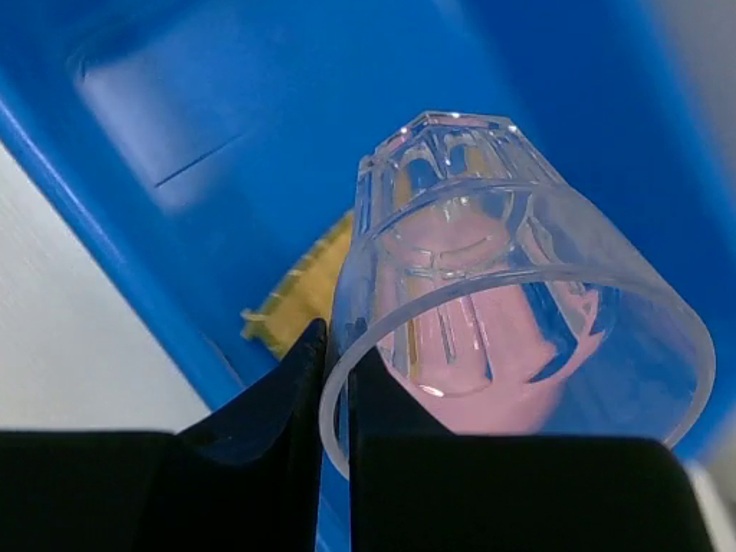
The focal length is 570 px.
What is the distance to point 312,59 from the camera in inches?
16.91

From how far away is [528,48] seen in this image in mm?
442

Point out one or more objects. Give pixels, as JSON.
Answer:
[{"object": "clear cup", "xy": [522, 292]}]

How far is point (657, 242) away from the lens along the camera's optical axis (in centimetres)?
46.6

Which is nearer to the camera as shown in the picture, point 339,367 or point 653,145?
point 339,367

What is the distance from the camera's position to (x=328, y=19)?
43.1 cm

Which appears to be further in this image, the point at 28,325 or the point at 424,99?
the point at 424,99

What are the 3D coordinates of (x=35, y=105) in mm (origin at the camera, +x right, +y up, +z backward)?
(-160, 82, -264)

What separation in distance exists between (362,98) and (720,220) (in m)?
0.281

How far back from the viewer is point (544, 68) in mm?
442

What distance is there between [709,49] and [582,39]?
0.265ft

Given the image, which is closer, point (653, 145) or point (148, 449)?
point (148, 449)

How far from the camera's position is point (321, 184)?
0.439 m

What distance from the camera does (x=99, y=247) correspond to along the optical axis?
26.3cm

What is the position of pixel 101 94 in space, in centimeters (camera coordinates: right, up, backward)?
(-18.6, 12.7, -38.4)

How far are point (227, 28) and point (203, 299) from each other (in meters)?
0.201

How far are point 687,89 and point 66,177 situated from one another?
385mm

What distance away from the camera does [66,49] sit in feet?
1.221
